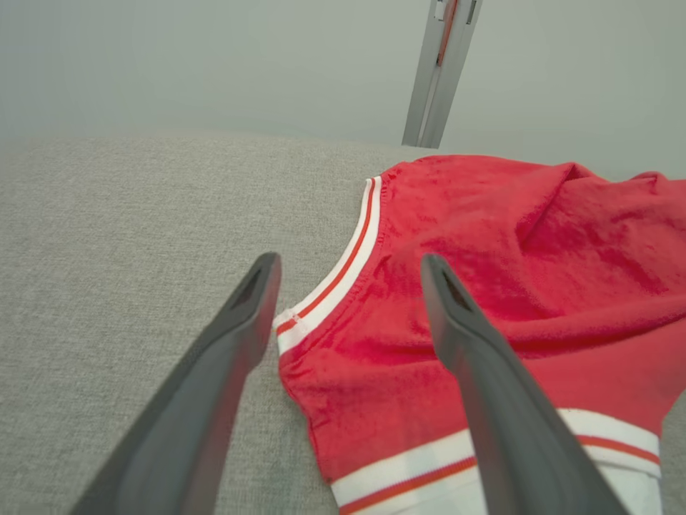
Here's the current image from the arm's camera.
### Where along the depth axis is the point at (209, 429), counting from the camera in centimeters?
6.4 cm

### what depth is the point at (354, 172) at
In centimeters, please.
31.6 cm

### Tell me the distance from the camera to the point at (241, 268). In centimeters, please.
21.0 cm

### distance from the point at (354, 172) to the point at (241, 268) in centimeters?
15.3 cm

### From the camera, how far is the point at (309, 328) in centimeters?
17.0 cm

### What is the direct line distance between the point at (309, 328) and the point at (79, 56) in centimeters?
71.8 cm

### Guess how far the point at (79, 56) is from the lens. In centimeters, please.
57.6 cm

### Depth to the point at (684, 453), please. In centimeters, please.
15.7 cm

